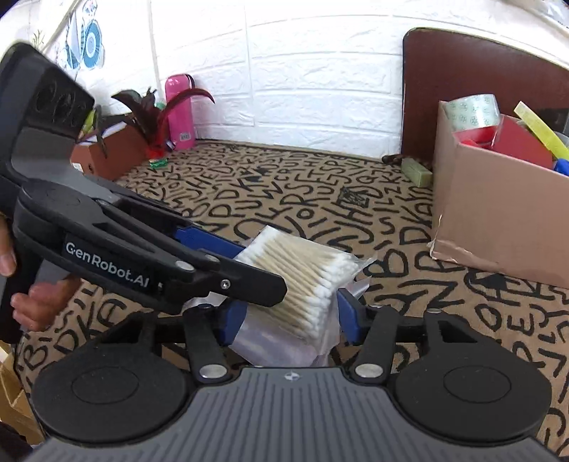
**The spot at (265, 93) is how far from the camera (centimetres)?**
51.9

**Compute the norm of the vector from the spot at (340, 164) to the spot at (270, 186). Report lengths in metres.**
0.138

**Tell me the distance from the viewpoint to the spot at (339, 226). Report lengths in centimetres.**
29.3

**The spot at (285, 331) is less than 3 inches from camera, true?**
No.

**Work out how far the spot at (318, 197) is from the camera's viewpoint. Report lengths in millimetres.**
348

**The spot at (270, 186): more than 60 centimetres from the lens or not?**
No.

